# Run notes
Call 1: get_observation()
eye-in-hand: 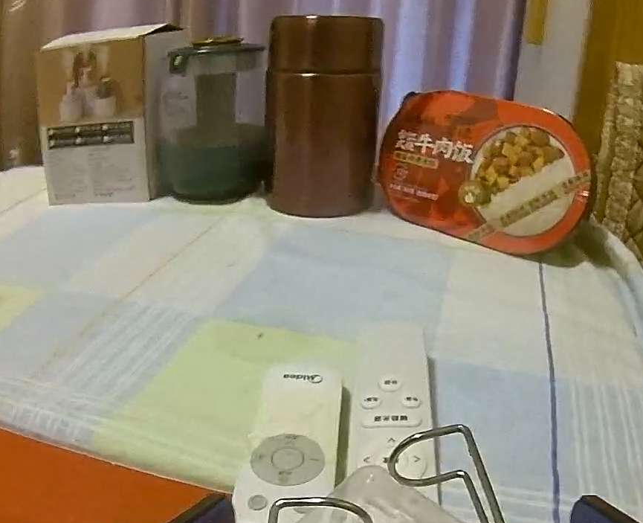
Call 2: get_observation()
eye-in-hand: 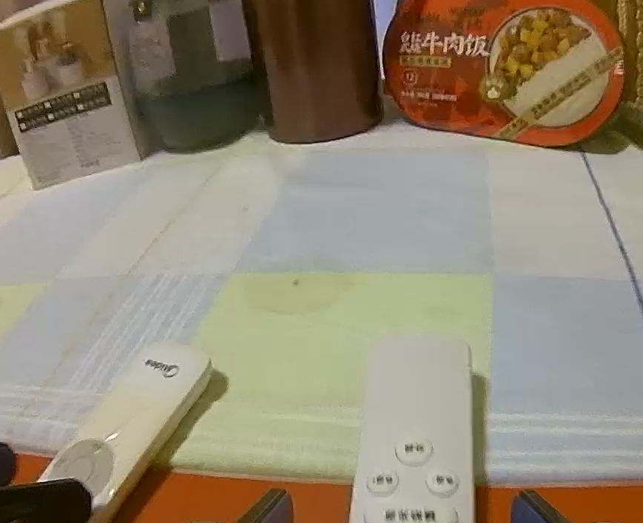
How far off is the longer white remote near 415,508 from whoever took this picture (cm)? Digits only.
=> 14.4
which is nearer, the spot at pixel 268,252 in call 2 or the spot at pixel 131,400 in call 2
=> spot at pixel 131,400 in call 2
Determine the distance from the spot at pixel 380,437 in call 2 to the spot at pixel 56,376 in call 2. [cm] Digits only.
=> 19.2
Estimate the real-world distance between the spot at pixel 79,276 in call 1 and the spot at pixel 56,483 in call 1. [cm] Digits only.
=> 23.0
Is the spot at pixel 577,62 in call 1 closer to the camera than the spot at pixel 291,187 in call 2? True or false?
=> False.
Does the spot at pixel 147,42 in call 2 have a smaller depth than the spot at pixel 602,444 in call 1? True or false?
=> False.
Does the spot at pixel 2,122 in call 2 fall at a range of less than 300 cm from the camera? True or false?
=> True.
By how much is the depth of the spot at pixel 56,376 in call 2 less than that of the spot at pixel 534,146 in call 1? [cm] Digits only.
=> 16.7
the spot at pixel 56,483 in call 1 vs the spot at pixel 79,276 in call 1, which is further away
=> spot at pixel 79,276 in call 1
